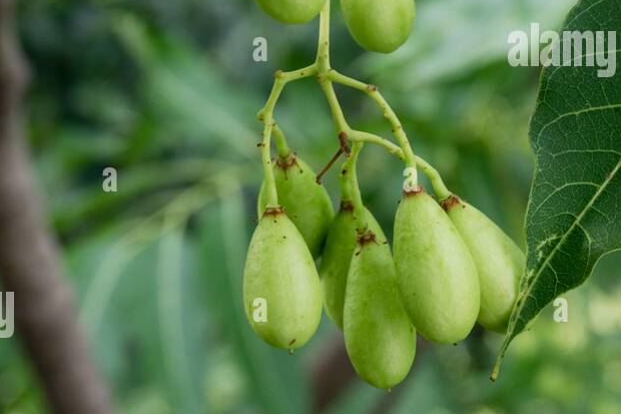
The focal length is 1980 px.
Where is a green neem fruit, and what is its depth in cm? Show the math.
Location: (378, 317)
Edges: (366, 233), (387, 389)
Apparent span = √((387 - 366)² + (389 - 233)²) = 157 px
Actual span ≈ 2.0 cm
Depth = focal length × actual span / apparent span = 1980 × 2.0 / 157 = 25.2 cm
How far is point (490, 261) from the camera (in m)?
0.260
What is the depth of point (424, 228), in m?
0.252
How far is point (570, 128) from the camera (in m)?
0.254
